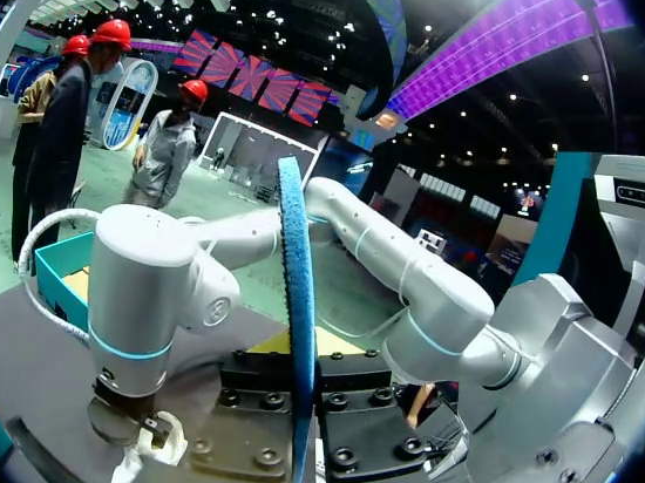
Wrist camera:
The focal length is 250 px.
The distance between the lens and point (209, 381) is 21.2 inches.
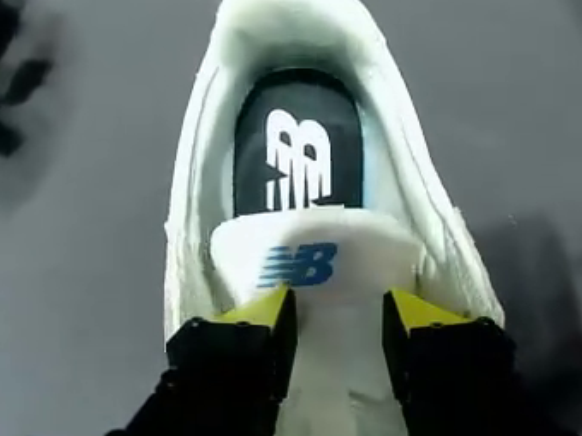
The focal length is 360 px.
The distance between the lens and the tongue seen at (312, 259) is 4.6 inches.
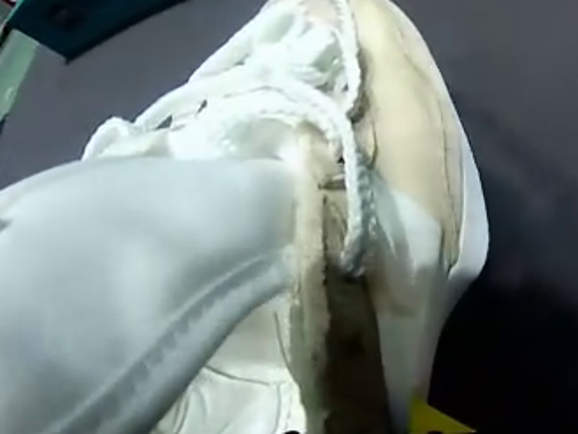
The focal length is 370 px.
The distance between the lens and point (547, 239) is 5.5 inches.
